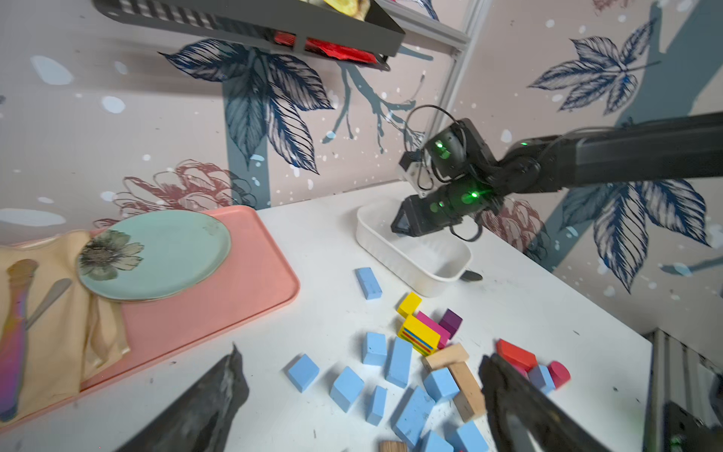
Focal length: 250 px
Operator: Looking at this photo, which direction (right or left) should the gripper shift to line up with the pink tray @ 252,284?
Robot: left
Operator: Image-space vertical direction needed to move the red block @ 518,356 onto the pink tray @ 252,284: up or down?
Robot: up
Operator: Which way must the pink tray @ 252,284 move to reach the red block @ 518,356, left or right?
Robot: right
Operator: If the gripper moves 20 centimeters straight forward, do its fingertips overshoot the position level with the pink tray @ 252,284? (yes/no)
Robot: no
